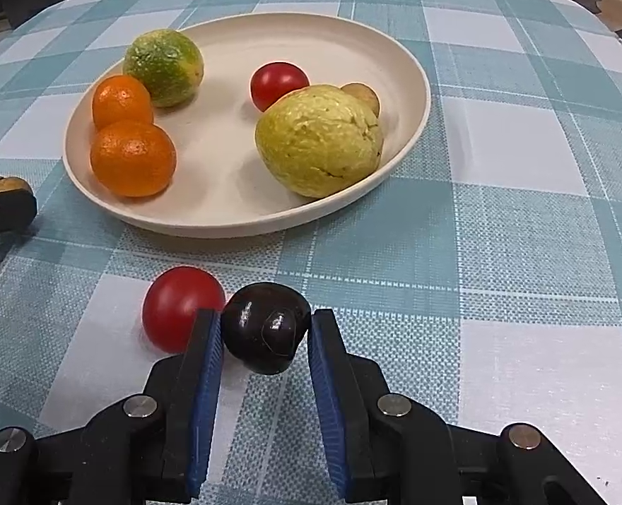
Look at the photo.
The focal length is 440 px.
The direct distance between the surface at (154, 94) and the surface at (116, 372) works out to 7 inches.
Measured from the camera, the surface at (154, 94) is 10 inches away.
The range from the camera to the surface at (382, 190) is 9 inches.
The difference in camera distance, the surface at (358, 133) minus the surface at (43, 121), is -5 inches.
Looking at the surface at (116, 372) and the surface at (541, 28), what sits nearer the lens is the surface at (116, 372).
